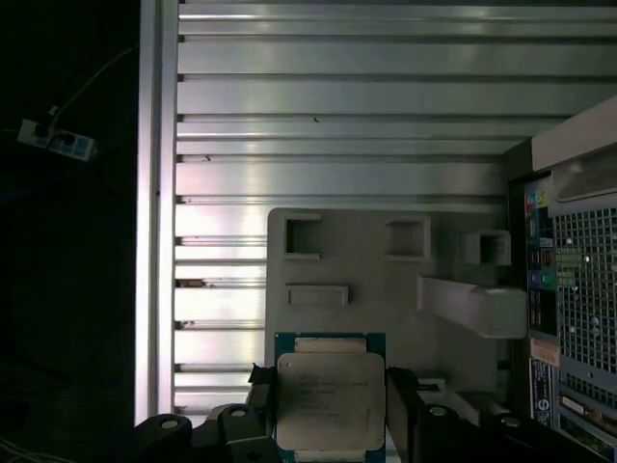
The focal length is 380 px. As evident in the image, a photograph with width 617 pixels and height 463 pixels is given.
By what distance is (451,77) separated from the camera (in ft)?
1.220

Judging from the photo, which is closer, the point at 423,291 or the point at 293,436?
the point at 293,436

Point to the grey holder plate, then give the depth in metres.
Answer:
(366, 280), 0.356 metres

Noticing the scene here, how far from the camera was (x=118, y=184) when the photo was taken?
1.177 metres

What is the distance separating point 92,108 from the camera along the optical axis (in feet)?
3.917

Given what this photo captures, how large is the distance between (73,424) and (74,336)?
0.888 ft

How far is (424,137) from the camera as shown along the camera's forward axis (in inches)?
14.54

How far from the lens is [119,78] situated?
1202mm

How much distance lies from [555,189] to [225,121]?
298mm

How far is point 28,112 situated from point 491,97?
4.492ft

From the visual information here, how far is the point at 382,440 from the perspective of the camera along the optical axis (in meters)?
0.149

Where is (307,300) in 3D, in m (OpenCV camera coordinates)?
(0.000, 0.057, 0.343)

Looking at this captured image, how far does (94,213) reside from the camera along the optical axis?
3.840 ft

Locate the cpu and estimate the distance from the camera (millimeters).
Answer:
[330,399], 150 millimeters

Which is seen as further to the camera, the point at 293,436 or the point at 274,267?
the point at 274,267

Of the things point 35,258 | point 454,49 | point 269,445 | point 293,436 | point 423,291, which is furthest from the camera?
point 35,258

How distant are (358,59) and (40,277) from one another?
1.211 m

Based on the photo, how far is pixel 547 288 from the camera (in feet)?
1.047

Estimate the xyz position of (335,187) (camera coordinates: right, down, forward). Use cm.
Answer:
(2.7, -4.7, 36.6)
